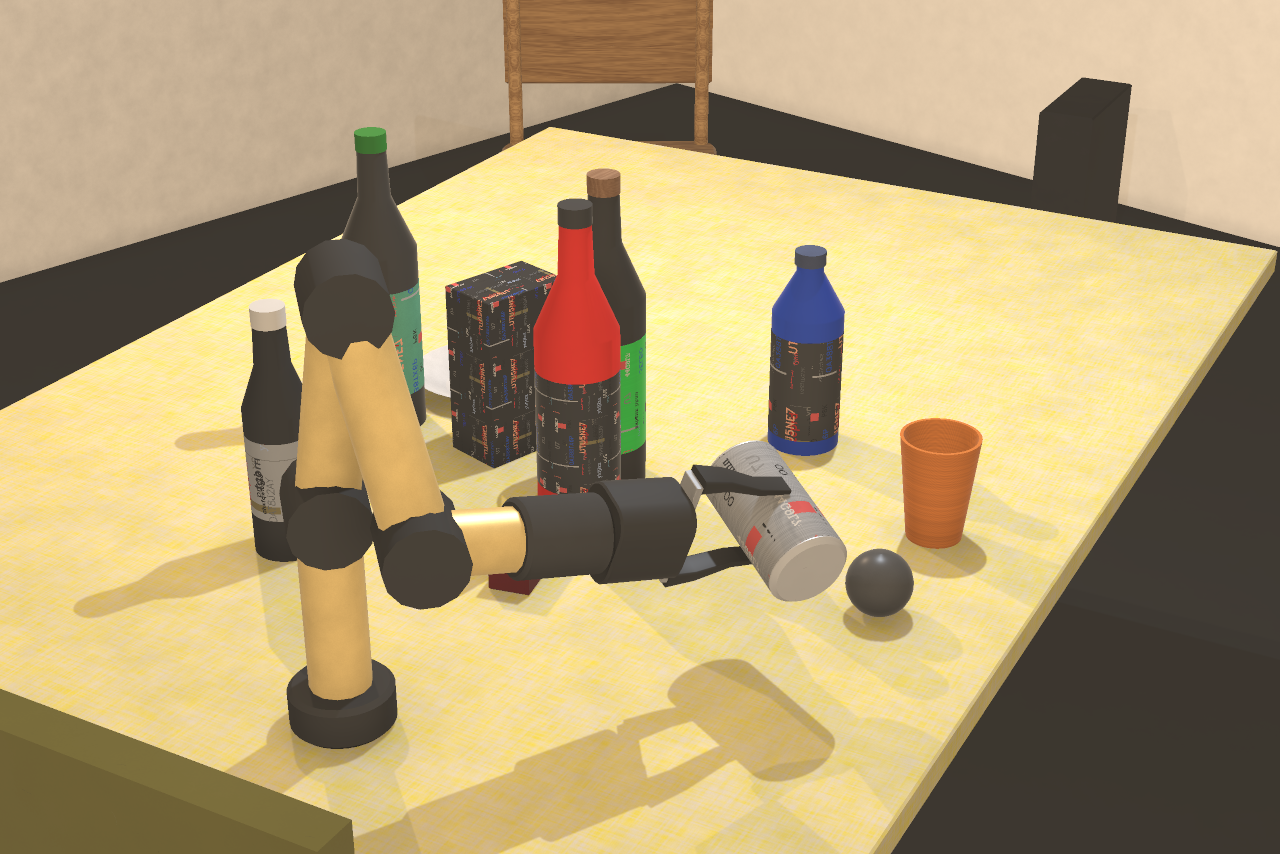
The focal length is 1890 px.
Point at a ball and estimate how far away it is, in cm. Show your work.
Location: (879, 582)
Endpoints: (845, 583), (913, 583)
Span in the image = 913 − 845 = 68 px
True span ≈ 5.6 cm
Distance from the camera = focal length × true span / span in the image = 1890 × 5.6 / 68 = 155.6 cm
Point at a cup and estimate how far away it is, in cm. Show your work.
Location: (938, 479)
Endpoints: (941, 418), (941, 548)
Span in the image = 548 − 418 = 130 px
True span ≈ 11.6 cm
Distance from the camera = focal length × true span / span in the image = 1890 × 11.6 / 130 = 168.6 cm
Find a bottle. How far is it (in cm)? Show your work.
Location: (576, 367)
Endpoints: (534, 347), (619, 345)
Span in the image = √((619 − 534)² + (347 − 345)²) = 85 px
True span ≈ 7.4 cm
Distance from the camera = focal length × true span / span in the image = 1890 × 7.4 / 85 = 164.5 cm
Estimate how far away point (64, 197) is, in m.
4.487
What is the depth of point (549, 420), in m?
1.658
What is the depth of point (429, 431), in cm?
188.7
